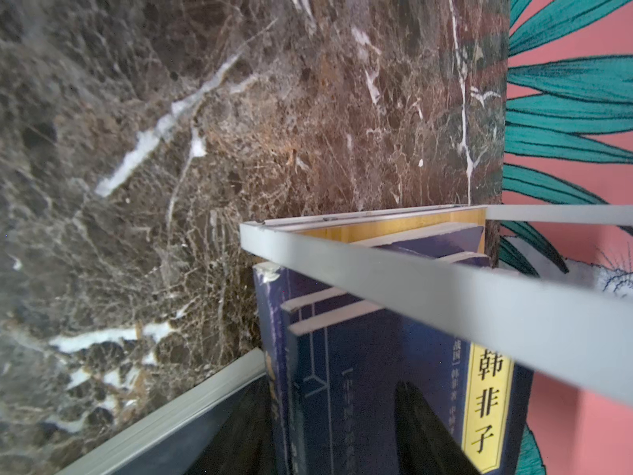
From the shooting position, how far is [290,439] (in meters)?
0.098

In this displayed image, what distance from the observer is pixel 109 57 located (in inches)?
4.23

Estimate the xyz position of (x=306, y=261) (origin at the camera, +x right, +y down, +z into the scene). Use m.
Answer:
(-0.003, 0.007, 0.082)

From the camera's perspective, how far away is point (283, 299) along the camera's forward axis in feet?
0.324

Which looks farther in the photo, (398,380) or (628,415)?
(628,415)

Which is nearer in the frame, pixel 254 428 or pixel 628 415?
pixel 254 428

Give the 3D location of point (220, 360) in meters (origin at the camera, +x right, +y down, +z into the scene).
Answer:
(-0.049, 0.060, 0.138)

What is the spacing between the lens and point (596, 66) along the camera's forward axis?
0.838 feet

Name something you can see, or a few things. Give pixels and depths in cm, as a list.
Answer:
- navy books (357, 370): 9.6 cm

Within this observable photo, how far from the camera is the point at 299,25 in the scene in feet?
0.498

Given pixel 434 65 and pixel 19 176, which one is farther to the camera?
pixel 434 65

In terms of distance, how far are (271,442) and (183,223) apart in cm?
9.7

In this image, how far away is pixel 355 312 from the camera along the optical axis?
95 mm

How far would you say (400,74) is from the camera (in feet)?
0.661

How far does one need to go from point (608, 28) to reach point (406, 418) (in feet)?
1.271

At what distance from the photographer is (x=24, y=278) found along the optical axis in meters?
0.098

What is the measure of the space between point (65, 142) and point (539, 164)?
407 mm

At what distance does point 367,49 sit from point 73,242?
0.189m
